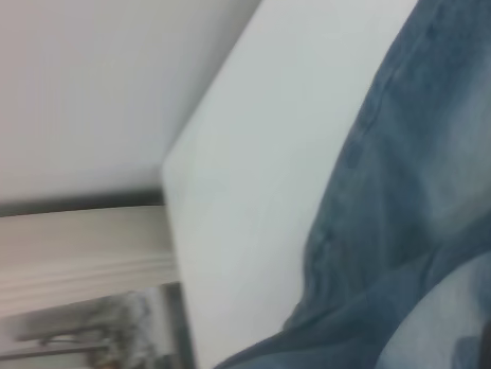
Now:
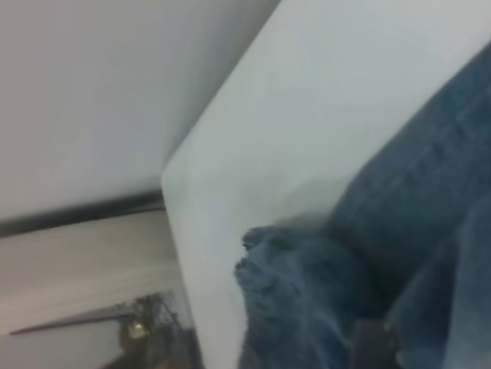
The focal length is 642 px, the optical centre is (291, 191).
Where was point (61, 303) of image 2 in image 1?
[59, 282]
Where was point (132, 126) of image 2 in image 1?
[150, 90]
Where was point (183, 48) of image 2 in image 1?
[208, 1]
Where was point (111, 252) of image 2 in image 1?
[109, 239]
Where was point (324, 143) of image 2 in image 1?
[329, 48]
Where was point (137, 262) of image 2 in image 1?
[132, 250]
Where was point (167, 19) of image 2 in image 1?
out of view
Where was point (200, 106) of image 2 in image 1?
[211, 76]
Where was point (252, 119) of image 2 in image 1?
[263, 60]
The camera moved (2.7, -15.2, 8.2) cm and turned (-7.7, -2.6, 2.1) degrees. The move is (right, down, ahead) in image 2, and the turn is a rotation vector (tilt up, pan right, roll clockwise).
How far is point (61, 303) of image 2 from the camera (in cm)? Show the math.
In image 1: (59, 282)
Lens distortion: small
With the camera's turn undone = (59, 282) rotated by (7.7, 2.6, -2.1) degrees = (96, 202)
Parallax in y = 202 - 303 = -101 px
Pixels from centre = 202 - 191 = 11 px
Depth = (focal length × move down - pixels from centre × move ahead) / parallax = (642 × (-15.2) - 11 × 8.2) / (-101) = (-9758.4 - 90.2) / (-101) = -9848.6 / (-101) = 97.5 cm
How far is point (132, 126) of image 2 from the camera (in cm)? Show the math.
In image 1: (150, 90)
Lens distortion: small
With the camera's turn undone = (150, 90) rotated by (7.7, 2.6, -2.1) degrees = (171, 5)
Parallax in y = 5 - 126 = -121 px
Pixels from centre = 5 - 191 = -186 px
Depth = (focal length × move down - pixels from centre × move ahead) / parallax = (642 × (-15.2) - (-186) × 8.2) / (-121) = (-9758.4 - (-1525.2)) / (-121) = -8233.2 / (-121) = 68.0 cm
